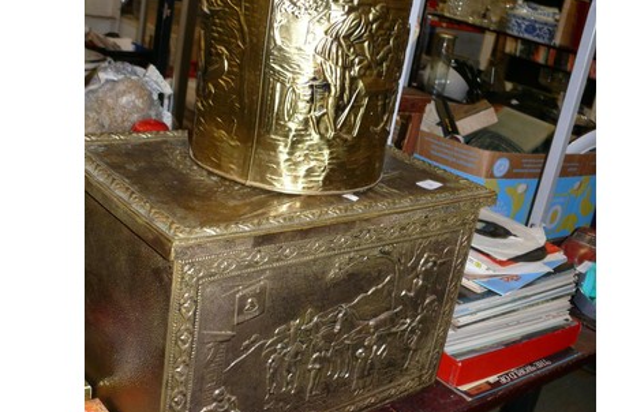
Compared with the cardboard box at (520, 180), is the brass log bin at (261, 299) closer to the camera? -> yes
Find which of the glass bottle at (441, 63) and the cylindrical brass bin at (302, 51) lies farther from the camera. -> The glass bottle, it's more distant.
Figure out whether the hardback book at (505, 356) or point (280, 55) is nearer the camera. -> Point (280, 55), I think.
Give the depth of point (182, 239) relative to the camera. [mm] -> Roughly 1156 millimeters from the viewpoint.
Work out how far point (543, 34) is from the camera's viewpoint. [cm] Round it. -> Somewhere near 305 centimeters.
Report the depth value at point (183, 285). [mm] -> I'd estimate 1176 millimeters.
